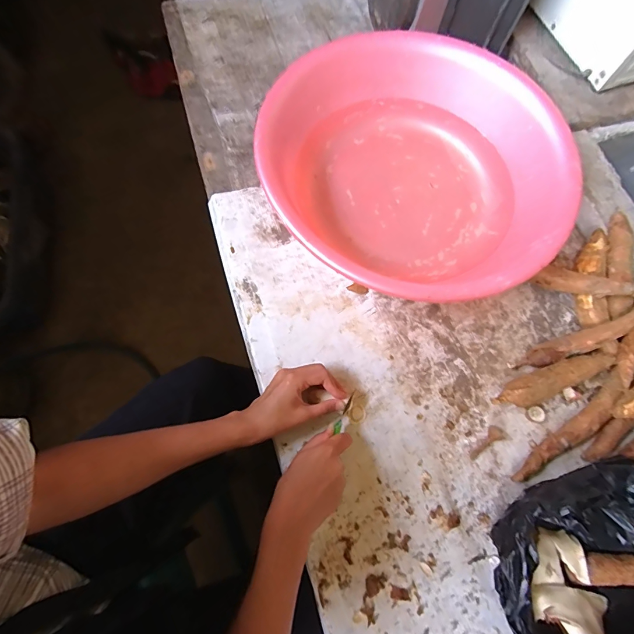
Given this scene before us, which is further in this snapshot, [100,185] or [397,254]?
[100,185]

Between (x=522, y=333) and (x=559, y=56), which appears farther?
(x=559, y=56)

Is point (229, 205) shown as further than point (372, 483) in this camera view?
Yes

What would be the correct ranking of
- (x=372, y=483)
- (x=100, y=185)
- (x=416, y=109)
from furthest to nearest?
(x=100, y=185) → (x=416, y=109) → (x=372, y=483)

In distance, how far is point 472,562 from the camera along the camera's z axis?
41.5 cm

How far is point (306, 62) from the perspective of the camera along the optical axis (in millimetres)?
507

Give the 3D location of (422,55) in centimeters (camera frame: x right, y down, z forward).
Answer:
(15.9, -39.3, 54.2)

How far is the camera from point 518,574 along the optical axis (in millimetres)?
356

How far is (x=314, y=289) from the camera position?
1.699 feet

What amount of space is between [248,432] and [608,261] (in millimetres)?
555

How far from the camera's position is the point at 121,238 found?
119.5 cm

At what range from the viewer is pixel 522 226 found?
48.4 cm

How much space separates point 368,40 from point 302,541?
25.70 inches

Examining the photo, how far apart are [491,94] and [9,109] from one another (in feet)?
4.516

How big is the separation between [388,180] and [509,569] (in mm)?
509

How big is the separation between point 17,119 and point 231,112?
0.919 m

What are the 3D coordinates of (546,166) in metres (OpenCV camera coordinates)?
(0.314, -0.205, 0.493)

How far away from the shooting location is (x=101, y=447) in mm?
330

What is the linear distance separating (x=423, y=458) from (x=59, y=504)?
0.380m

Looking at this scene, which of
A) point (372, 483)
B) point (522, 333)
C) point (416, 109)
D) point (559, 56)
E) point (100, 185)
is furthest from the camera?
point (100, 185)

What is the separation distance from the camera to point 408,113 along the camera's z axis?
1.936 feet

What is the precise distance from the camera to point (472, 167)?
573mm

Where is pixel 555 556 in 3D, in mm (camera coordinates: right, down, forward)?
(268, 270, 407)
